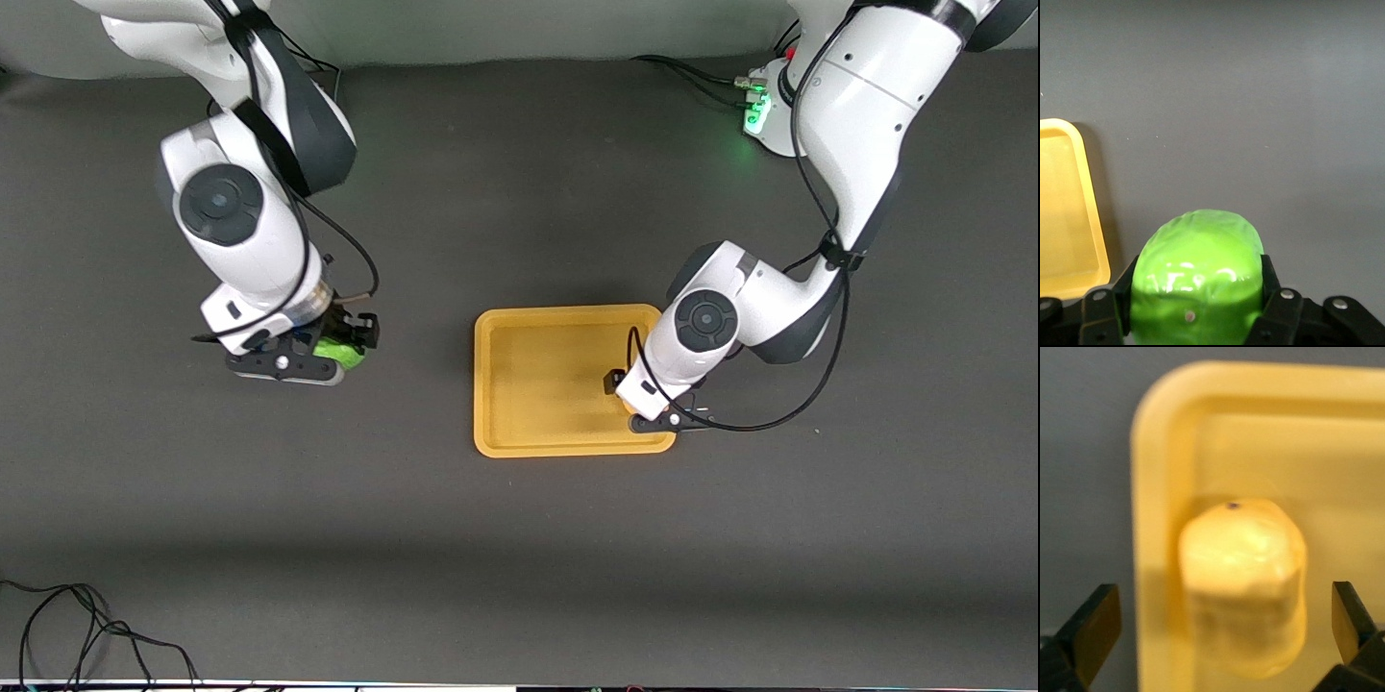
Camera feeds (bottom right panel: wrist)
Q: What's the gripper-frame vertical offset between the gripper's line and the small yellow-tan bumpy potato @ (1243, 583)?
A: Up: 0.013 metres
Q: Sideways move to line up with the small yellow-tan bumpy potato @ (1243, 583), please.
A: Right: 0.008 metres
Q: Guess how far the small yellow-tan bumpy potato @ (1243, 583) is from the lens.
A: 0.158 metres
